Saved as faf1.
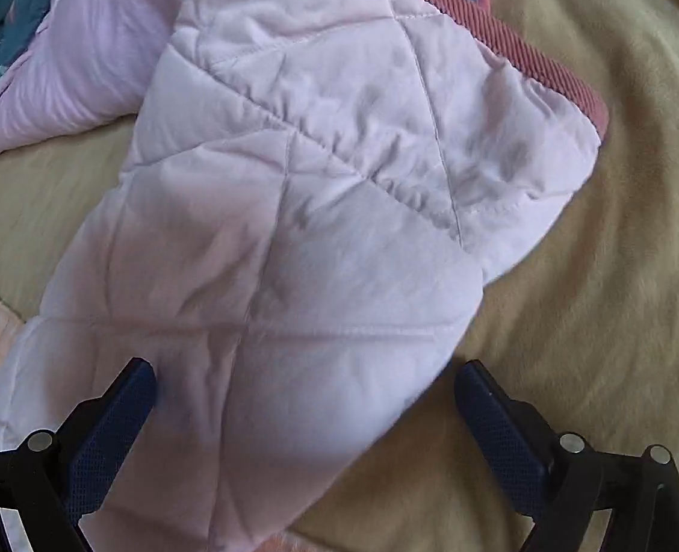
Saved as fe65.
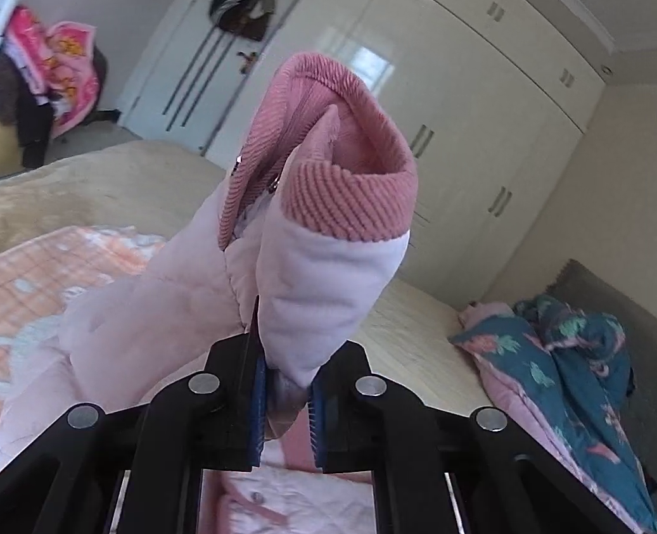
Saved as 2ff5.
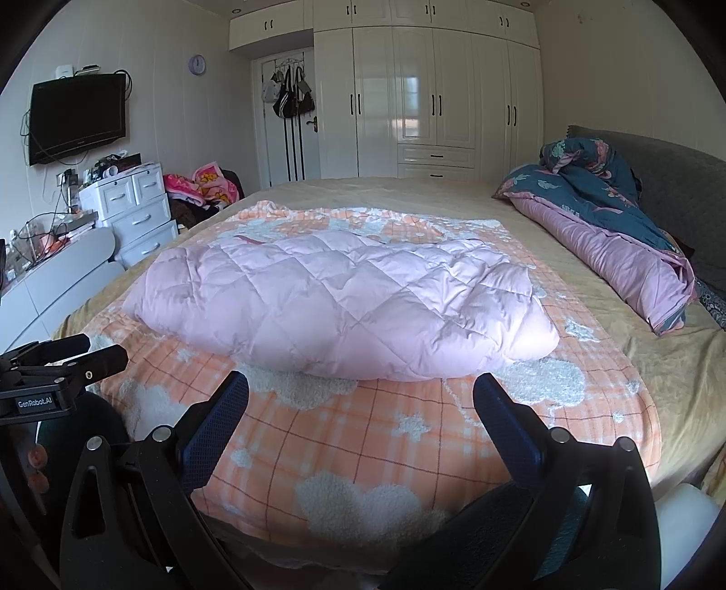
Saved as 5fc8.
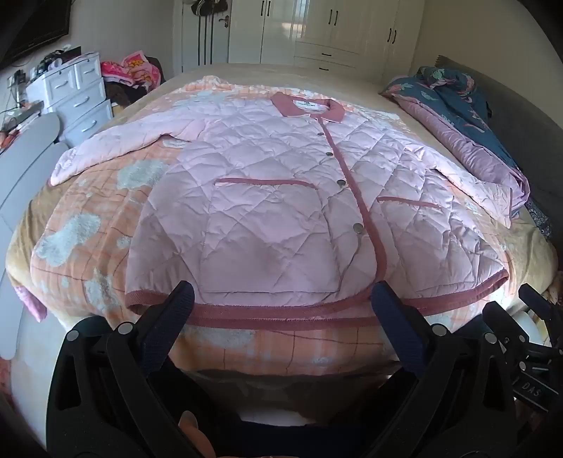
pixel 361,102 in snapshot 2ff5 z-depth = 226 cm
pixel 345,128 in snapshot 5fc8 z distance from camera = 52 cm
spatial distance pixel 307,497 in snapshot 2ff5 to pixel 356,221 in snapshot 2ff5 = 77 cm
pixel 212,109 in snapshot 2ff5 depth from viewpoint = 207 cm
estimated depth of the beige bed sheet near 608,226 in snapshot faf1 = 9 cm
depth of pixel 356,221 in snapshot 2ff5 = 85 cm
